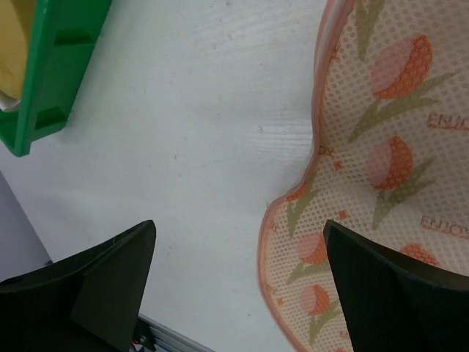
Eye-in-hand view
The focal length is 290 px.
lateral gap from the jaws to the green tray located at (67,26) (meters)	0.131 left
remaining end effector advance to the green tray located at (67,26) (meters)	0.148
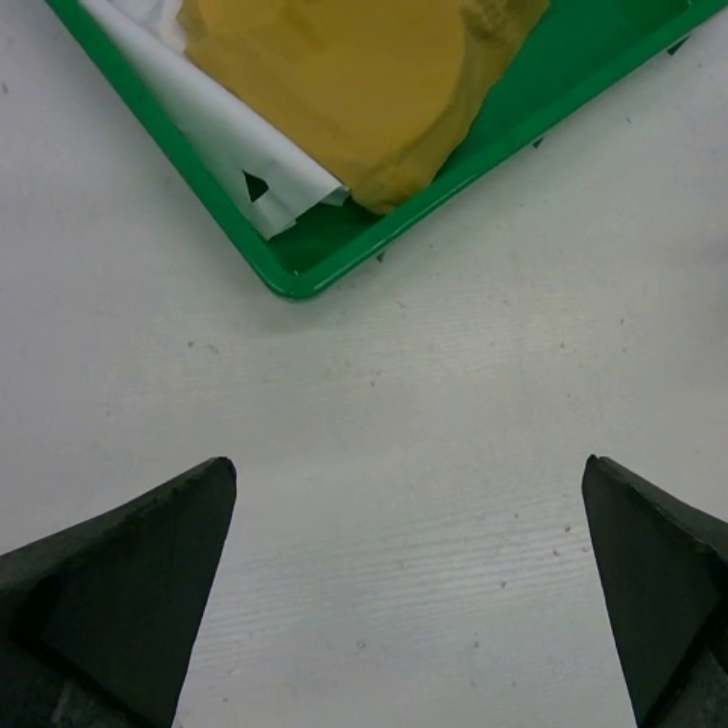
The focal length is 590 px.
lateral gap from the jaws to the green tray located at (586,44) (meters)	0.101 right
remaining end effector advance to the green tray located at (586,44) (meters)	0.339
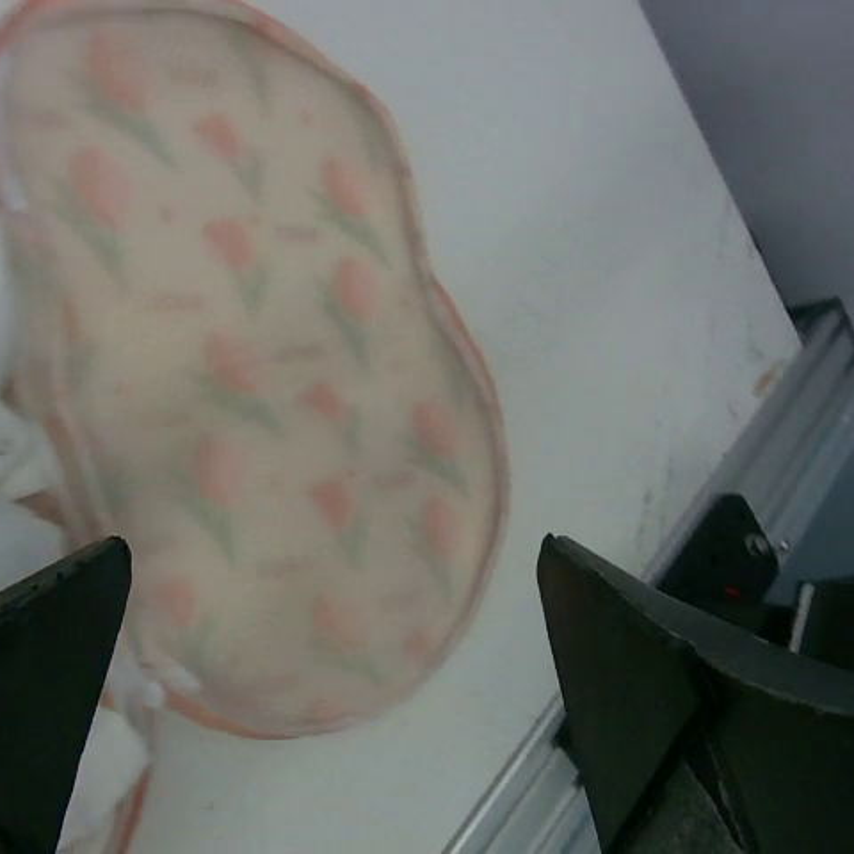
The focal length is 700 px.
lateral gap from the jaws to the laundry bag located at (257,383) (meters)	0.043 left
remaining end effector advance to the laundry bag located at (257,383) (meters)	0.130
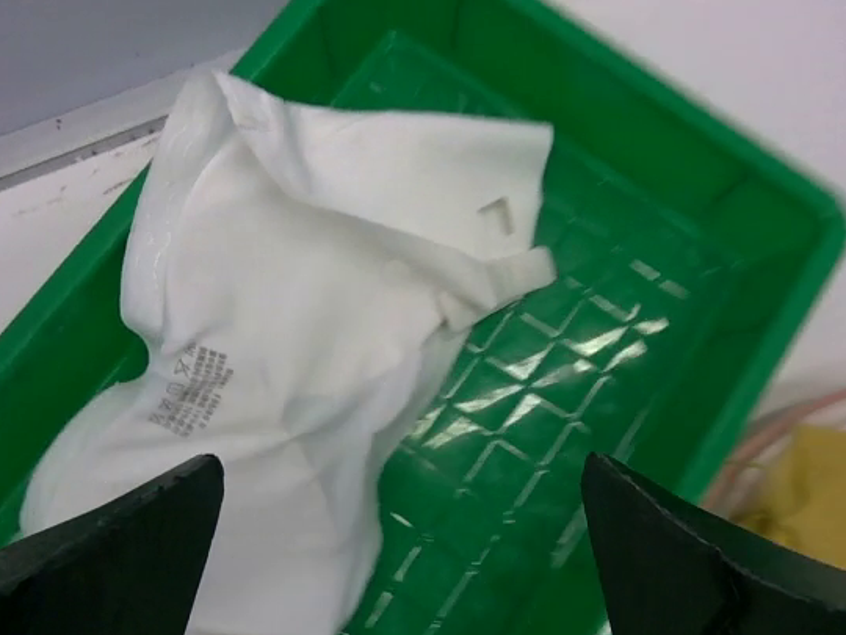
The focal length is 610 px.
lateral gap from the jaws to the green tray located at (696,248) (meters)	0.135 right
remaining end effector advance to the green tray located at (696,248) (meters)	0.162
